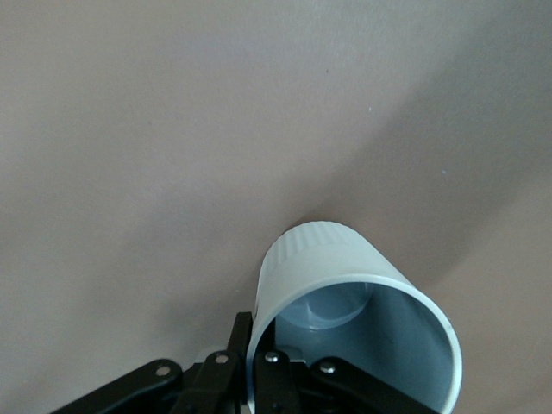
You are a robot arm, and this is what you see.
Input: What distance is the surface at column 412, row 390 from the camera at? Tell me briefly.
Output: 14.5 cm from the camera.
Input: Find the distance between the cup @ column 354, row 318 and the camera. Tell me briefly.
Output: I'd say 20.8 cm.
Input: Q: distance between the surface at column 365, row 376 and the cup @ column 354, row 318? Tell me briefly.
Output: They're about 10.7 cm apart.
